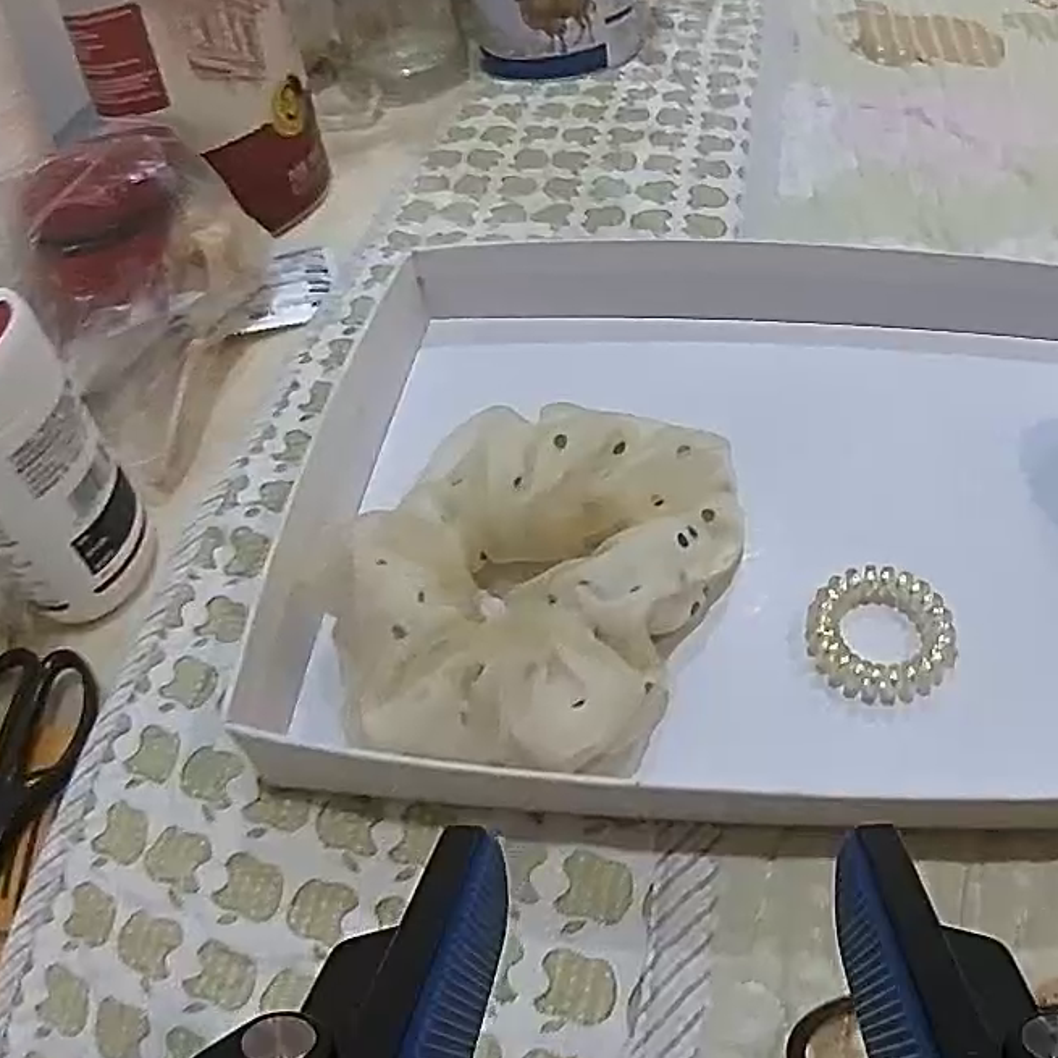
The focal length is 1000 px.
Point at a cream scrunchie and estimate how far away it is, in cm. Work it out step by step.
Position in the image: (508, 616)
Edge pixels: (347, 554), (700, 615)
Size in pixels = sqrt((700 - 347)^2 + (615 - 554)^2) = 358 px
Physical size ≈ 9.7 cm
Distance from the camera = focal length * physical size / size in pixels = 1000 * 9.7 / 358 = 27.1 cm
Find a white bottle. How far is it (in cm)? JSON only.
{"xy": [5, 435], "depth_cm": 23.4}
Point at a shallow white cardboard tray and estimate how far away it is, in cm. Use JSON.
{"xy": [894, 398], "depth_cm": 33.8}
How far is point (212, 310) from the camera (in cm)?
35.5
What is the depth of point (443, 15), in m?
0.494
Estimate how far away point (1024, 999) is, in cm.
8.5
